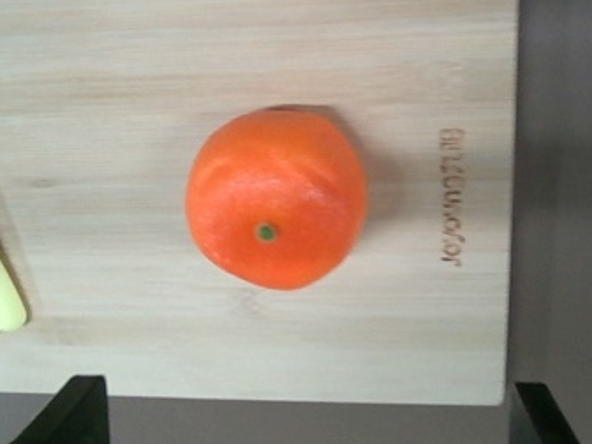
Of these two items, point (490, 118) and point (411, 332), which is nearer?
point (490, 118)

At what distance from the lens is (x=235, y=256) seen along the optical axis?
276 millimetres

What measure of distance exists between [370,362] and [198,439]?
0.412 feet

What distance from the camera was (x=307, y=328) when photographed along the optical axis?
358mm

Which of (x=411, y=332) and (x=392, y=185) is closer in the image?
(x=392, y=185)

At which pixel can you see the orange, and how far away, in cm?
[275, 198], 26.0 cm

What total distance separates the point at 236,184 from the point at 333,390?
16.0cm

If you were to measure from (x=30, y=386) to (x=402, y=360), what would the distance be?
0.211 m

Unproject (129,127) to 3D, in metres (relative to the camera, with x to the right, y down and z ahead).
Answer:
(-0.076, -0.044, 0.319)

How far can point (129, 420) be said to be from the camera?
1.387 ft

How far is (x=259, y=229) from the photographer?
26.7 cm

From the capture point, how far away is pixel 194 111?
31.1 centimetres

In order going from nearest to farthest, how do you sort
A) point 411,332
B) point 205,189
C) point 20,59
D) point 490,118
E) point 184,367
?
point 205,189 → point 490,118 → point 20,59 → point 411,332 → point 184,367

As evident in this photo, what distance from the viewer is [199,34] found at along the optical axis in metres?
0.293

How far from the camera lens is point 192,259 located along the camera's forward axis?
1.145 ft

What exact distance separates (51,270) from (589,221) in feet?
0.886

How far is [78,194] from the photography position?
34.1 centimetres

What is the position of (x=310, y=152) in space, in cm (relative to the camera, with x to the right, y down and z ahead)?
(0.6, -2.7, 26.3)
